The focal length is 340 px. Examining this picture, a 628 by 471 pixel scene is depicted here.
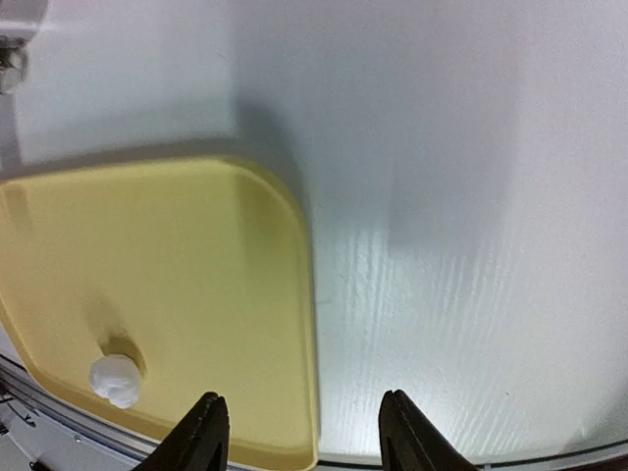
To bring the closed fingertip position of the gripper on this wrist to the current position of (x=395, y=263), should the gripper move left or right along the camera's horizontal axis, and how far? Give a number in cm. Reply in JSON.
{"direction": "right", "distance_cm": 3.5}

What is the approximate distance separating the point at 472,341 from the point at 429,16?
0.146 meters

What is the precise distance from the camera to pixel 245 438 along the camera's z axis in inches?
8.58

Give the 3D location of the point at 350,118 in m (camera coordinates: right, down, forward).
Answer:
(0.016, -0.044, 0.121)

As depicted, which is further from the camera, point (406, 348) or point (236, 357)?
point (236, 357)

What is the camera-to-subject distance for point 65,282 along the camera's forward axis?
0.625ft

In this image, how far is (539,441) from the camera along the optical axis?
0.174 meters

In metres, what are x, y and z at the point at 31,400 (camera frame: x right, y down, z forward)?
(-0.356, 0.213, 0.300)

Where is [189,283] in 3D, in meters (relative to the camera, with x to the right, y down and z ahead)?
(-0.060, 0.024, 0.165)

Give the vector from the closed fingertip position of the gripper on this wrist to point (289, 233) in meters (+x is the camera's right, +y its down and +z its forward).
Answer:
(-0.009, -0.053, 0.049)

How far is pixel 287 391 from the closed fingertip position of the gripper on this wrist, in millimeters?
100

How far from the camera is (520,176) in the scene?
115 mm

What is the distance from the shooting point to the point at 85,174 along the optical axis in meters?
0.152

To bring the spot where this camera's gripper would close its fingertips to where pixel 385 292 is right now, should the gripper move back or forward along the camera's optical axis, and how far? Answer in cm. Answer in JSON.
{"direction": "forward", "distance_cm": 5.3}

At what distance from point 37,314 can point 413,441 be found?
0.296m

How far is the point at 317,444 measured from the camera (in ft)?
0.657

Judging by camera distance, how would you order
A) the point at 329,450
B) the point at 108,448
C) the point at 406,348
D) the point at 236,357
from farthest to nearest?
the point at 108,448 → the point at 329,450 → the point at 236,357 → the point at 406,348

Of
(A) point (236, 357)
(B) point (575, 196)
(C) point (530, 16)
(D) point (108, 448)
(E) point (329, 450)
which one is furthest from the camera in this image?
(D) point (108, 448)

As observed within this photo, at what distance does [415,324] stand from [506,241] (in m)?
0.057

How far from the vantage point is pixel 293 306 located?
0.518ft

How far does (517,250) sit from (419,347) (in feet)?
0.218

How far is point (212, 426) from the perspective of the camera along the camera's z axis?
8.5 cm

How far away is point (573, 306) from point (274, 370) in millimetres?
164

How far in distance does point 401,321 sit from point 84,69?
200 mm

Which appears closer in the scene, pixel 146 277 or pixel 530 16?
pixel 530 16

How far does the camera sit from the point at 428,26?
10.1 centimetres

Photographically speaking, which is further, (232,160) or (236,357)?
(236,357)
